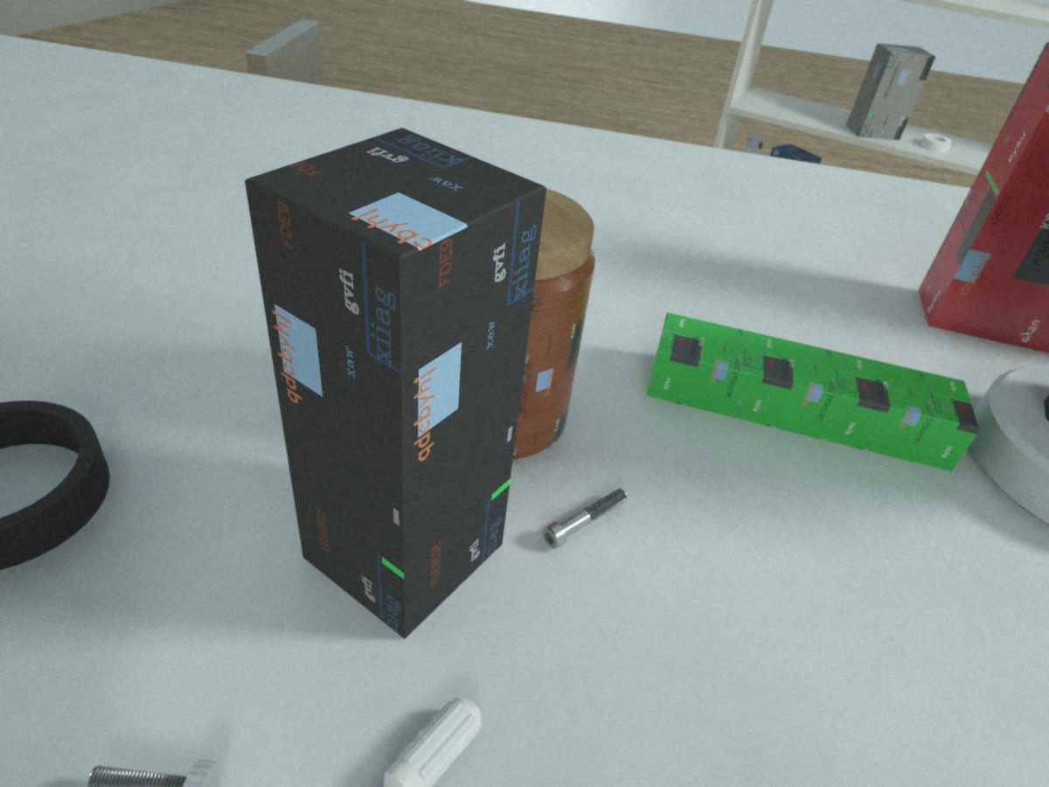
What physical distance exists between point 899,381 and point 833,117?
4.404ft

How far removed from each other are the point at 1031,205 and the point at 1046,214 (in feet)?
0.041

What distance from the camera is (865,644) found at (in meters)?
0.344

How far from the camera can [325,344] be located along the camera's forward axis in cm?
24.5

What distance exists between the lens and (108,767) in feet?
0.860

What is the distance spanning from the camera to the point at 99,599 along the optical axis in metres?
0.323

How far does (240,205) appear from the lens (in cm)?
61.1

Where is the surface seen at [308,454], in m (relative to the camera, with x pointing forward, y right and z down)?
(0.293, -0.086, 0.024)

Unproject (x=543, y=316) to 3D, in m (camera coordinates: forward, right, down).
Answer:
(0.347, 0.009, -0.037)

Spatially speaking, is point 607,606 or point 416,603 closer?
point 416,603

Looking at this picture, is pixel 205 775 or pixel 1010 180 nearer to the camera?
pixel 205 775

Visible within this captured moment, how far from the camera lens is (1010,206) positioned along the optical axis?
1.649 feet

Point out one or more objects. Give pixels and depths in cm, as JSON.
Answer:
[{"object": "bolt", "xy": [581, 518], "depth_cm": 37.3}]

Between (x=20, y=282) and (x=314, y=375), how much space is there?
364 millimetres

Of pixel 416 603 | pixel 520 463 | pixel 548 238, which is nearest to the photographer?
pixel 416 603

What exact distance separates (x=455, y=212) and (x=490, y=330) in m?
0.049

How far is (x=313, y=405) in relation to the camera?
0.270 metres

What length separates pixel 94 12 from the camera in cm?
331.6
